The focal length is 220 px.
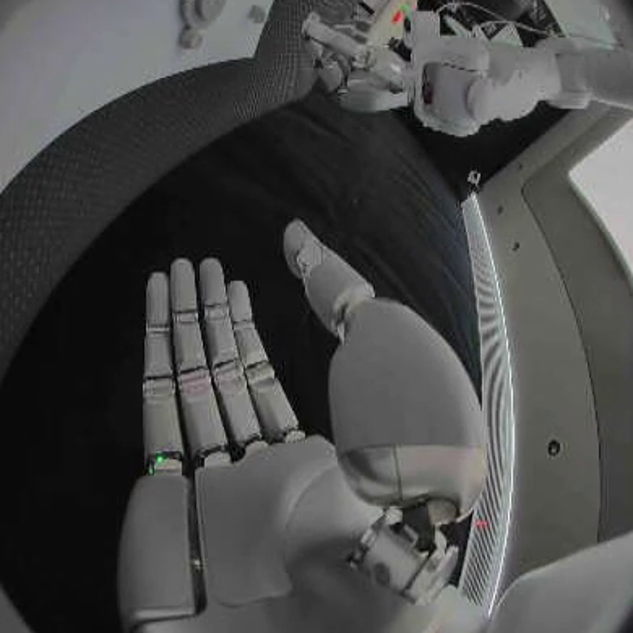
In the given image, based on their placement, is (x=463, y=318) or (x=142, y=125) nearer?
(x=142, y=125)

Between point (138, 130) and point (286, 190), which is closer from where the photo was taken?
point (138, 130)

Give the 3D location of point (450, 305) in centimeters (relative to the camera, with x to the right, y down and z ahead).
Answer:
(91.1, -5.5, 133.2)

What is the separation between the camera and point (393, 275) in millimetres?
1097

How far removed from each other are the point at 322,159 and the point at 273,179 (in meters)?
0.36

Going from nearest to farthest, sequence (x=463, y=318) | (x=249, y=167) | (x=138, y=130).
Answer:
(x=138, y=130)
(x=249, y=167)
(x=463, y=318)

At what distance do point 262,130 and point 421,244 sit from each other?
1115mm

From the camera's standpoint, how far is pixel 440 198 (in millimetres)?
1821

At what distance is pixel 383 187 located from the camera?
51.51 inches

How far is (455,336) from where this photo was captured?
4.135ft

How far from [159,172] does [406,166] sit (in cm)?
189.8

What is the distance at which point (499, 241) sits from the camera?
1.67 meters

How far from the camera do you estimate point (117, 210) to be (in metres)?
0.21

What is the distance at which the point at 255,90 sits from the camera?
338 mm

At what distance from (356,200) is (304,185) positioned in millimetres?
319

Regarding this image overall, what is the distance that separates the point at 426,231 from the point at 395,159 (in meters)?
0.55

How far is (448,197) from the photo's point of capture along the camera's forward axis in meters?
1.99

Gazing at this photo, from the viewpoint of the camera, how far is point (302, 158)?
100.4 centimetres

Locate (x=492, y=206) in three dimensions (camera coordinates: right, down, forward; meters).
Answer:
(1.954, -0.953, 1.850)

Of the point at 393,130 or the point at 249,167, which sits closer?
the point at 249,167

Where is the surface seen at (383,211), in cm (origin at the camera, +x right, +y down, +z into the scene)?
(40.6, -49.9, 121.7)

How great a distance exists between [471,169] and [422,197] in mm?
1248

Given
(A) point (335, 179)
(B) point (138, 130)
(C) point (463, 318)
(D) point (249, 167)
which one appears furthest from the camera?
(C) point (463, 318)
